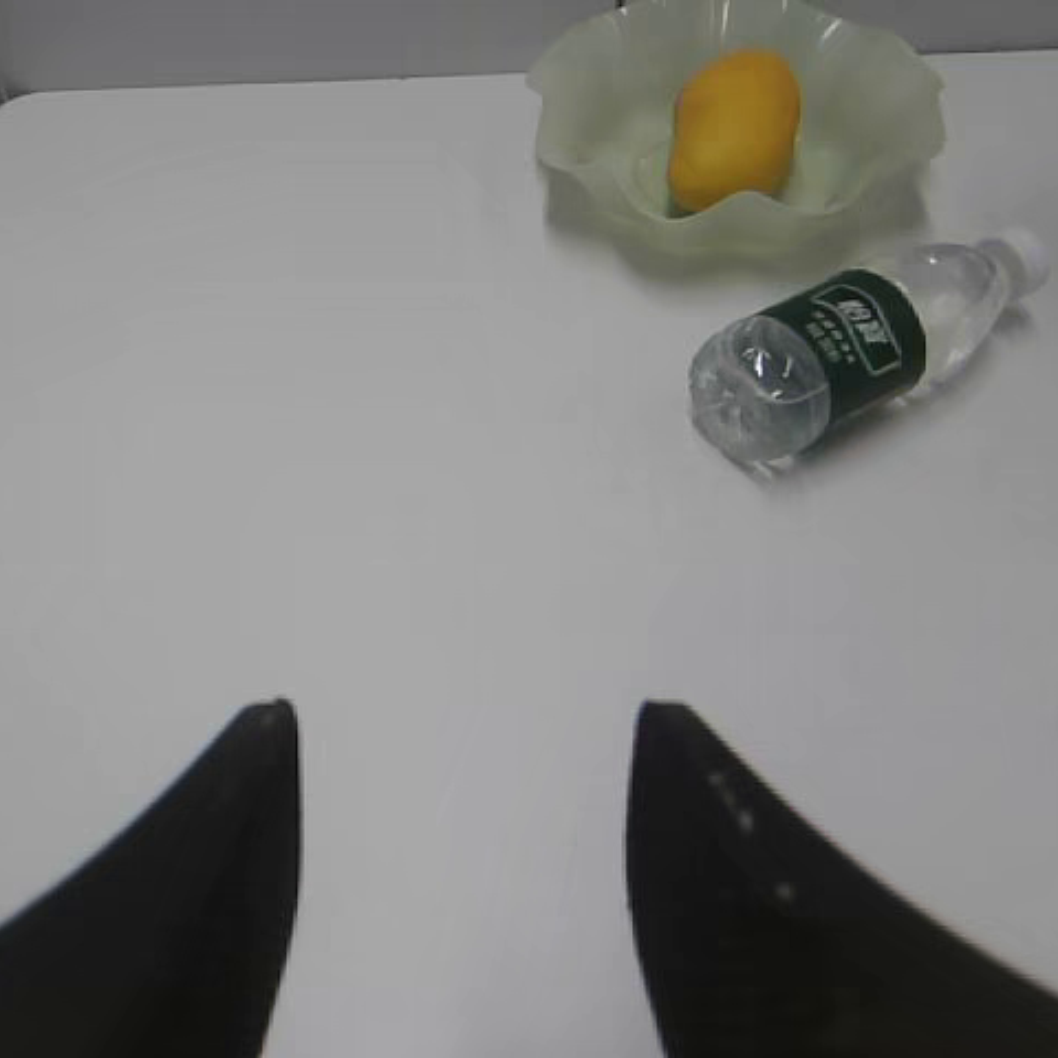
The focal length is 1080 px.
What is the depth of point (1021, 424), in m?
0.464
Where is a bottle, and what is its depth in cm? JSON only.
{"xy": [889, 325], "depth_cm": 43.0}
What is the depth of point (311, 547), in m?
0.437
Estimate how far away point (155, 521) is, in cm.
45.1
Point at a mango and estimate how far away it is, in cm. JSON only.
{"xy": [737, 111], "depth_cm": 54.2}
